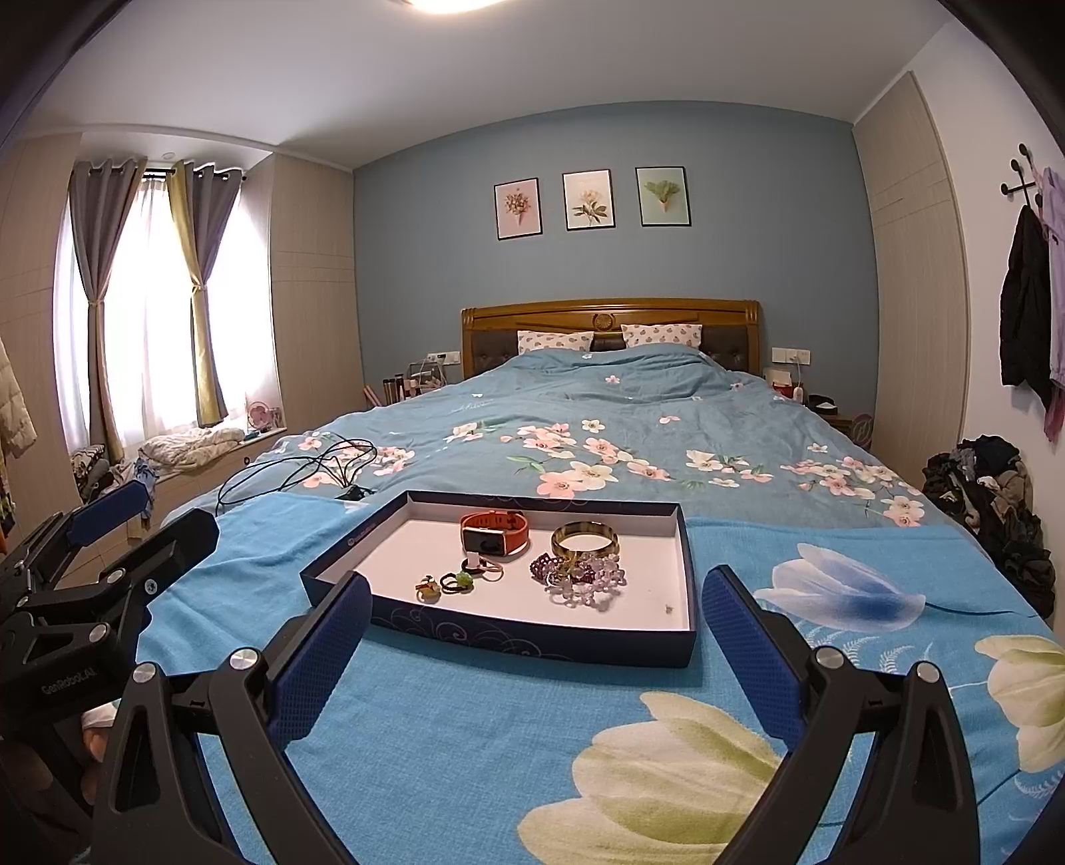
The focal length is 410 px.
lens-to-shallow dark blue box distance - 9.5 inches
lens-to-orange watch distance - 14.3 inches
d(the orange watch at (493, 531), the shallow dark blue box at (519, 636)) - 5.2 inches
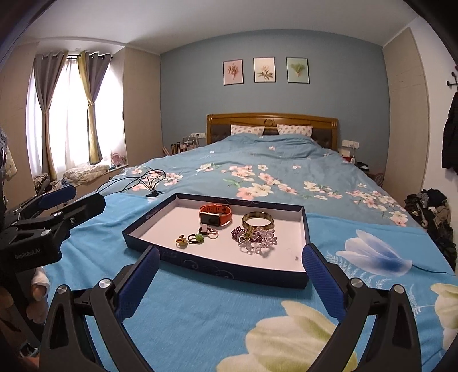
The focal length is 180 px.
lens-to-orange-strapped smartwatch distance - 12.9 inches
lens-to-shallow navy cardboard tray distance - 8.4 inches
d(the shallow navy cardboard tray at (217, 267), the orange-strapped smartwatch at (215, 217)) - 5.0 inches
